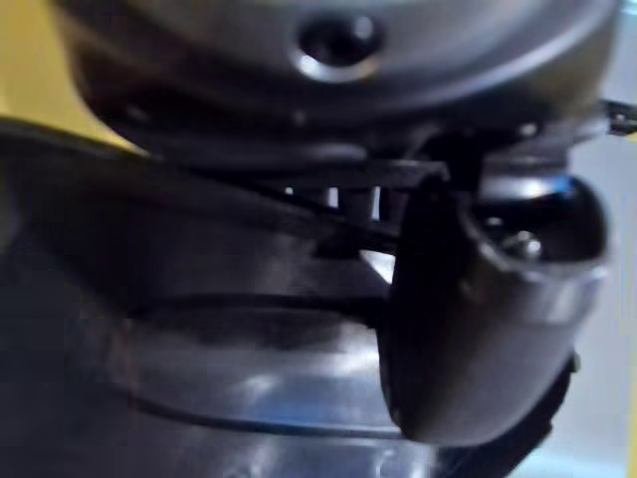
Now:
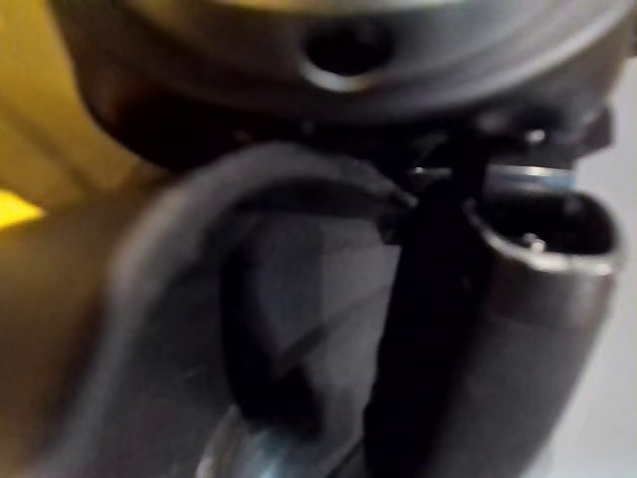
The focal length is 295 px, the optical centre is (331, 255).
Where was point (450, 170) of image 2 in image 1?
on the gripper
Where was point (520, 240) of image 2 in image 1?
on the gripper
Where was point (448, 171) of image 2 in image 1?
on the gripper
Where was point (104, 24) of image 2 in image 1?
on the gripper
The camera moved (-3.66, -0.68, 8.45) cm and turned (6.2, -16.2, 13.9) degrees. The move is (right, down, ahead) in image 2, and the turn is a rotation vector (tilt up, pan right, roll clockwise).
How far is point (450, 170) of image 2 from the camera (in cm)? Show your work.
Match in image 1: it moves with the camera, so can't triangulate
Depth ≈ 5.5 cm
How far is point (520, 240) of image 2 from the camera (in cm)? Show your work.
Match in image 1: it moves with the camera, so can't triangulate
Depth ≈ 5.1 cm
